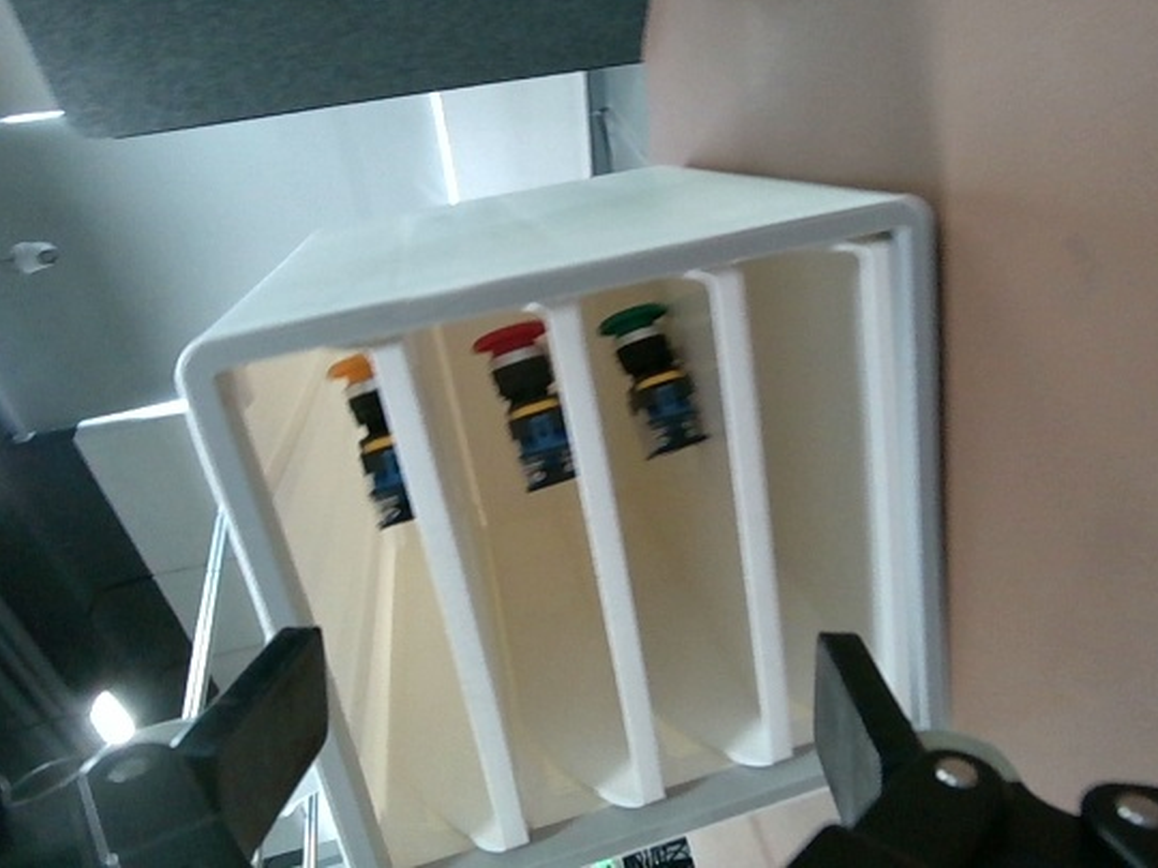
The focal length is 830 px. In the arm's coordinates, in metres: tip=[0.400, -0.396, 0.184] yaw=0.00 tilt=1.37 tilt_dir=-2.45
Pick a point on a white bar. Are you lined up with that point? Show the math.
White bar: at (723, 283)
Going straight down, the gripper lands: right of the image
Gap right in the image ≈ -0.162 m
Gap up in the image ≈ -0.048 m
Image right, in the arm's axes = (cos(yaw), sin(yaw)) = (cos(0.00), sin(0.00)) = (1.000, 0.000)
Image up, in the arm's axes = (-sin(yaw), cos(yaw)) = (0.000, 1.000)
Move = gap right · image right + gap up · image up = -0.162 · (1.000, 0.000) + (-0.048) · (0.000, 1.000) = (-0.162, -0.048) m
New position = tip + move = (0.400, -0.396) + (-0.162, -0.048) = (0.238, -0.444) m
Distance to move = √((-0.162)² + (-0.048)²) = 0.169 m
Lined up (within 0.02 m)? 0.169 ≥ 0.02, so no
